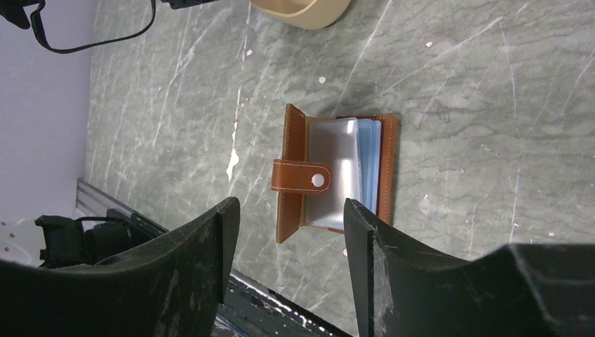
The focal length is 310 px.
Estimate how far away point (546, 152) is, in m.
0.19
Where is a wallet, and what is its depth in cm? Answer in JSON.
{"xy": [333, 166], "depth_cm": 25.5}
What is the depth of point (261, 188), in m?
0.34
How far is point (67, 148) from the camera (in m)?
0.67
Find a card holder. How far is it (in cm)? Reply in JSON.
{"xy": [302, 175], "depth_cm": 22.3}
